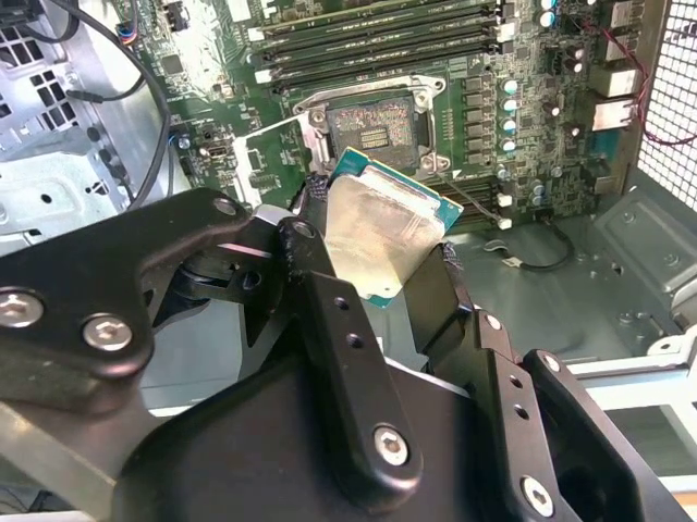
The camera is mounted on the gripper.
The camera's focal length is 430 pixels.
Where along the depth axis is the point at (82, 121), counting from the camera? No need to be exact. -> 31 centimetres.
Give the depth of the point at (138, 171) relative to the camera. No need to be exact. -> 34 centimetres.
What distance separates the point at (620, 107) from the camera? No need to be exact. -> 26 centimetres.
Find the difference in distance from the camera, the point at (417, 251) versus the point at (180, 307). No need to be exact. -> 4 centimetres.
Report the depth value at the point at (677, 265). No need to be exact. -> 22 centimetres.
Can you measure the point at (138, 171) to the point at (180, 307)? No need to be exact. -> 28 centimetres.
Depth to the point at (419, 158), please. No need to be exact. -> 31 centimetres.
